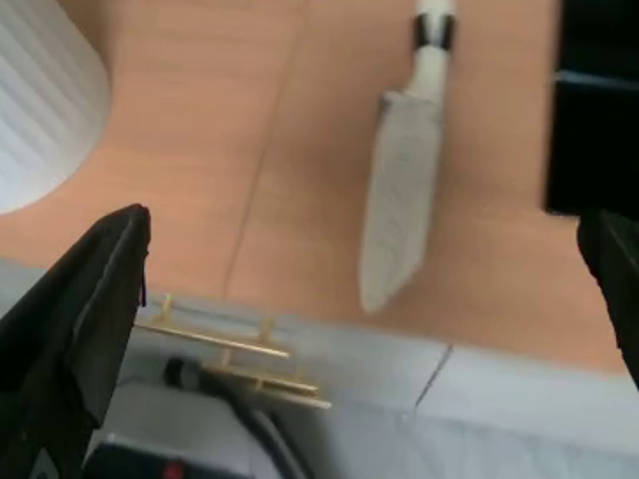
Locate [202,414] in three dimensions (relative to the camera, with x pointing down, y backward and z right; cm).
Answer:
(35.1, -115.2, -23.4)

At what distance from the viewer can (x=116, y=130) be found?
445 millimetres

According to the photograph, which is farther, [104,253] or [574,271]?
[574,271]

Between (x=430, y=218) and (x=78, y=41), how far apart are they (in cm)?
28.2

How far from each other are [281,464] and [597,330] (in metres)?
0.867

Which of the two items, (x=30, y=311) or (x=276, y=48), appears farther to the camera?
(x=276, y=48)

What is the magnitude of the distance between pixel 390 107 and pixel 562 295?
0.180m

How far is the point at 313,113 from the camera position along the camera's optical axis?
1.445 ft

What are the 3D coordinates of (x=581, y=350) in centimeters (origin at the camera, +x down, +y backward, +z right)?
(7.1, -36.8, 16.9)

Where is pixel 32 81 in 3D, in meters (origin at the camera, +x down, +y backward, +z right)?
(-0.099, -0.359, -0.180)

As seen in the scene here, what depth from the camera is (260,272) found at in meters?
0.399

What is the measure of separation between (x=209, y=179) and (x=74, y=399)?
346 mm

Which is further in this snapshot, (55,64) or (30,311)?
(55,64)

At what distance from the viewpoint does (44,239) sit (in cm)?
41.7

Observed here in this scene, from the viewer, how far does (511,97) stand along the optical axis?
0.433m

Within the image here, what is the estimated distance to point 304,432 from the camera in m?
1.131

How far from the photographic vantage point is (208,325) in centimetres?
51.9

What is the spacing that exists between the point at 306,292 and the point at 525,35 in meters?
0.269

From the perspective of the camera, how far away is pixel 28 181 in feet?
1.309

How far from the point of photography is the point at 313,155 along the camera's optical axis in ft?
1.402

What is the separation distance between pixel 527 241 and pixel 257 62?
0.821 feet
